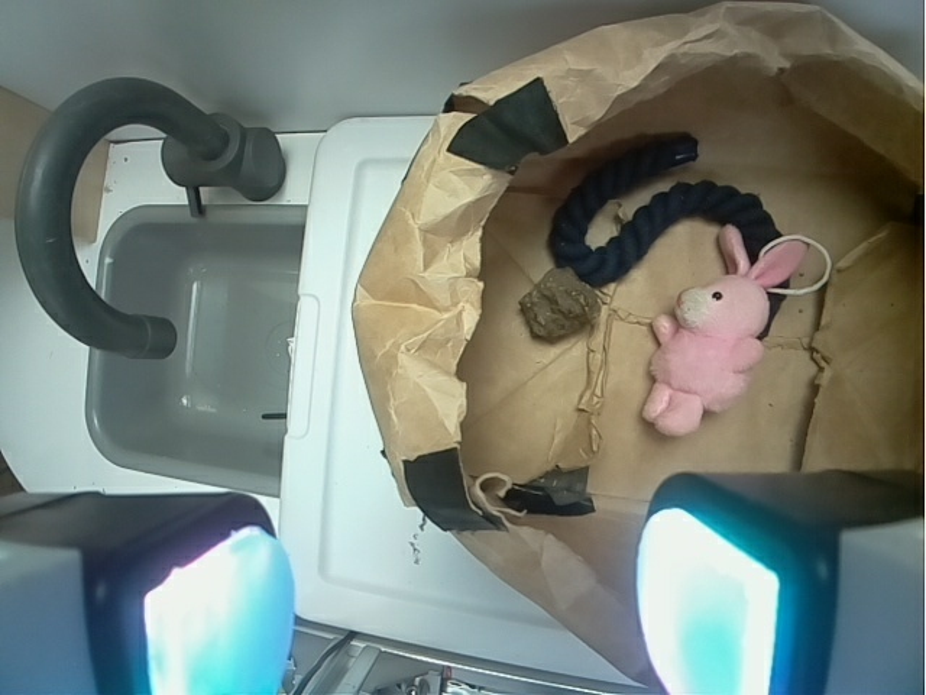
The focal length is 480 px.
Input: How wide do my fingers need to spread to hold the small rough dark brown-grey rock? A rough figure will do. Answer in a sentence.
Output: The physical width of the small rough dark brown-grey rock comes out to 36 millimetres.
Input: Which sits further from the lens, the dark curved faucet or the white moulded countertop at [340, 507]? Answer in a sentence.
Output: From the camera's viewpoint, the farther of the white moulded countertop and the dark curved faucet is the white moulded countertop.
Input: Which is closest to the camera between the small rough dark brown-grey rock and the shallow basin? Answer in a sentence.
Output: Depth-wise, of the small rough dark brown-grey rock and the shallow basin, the nearer is the small rough dark brown-grey rock.
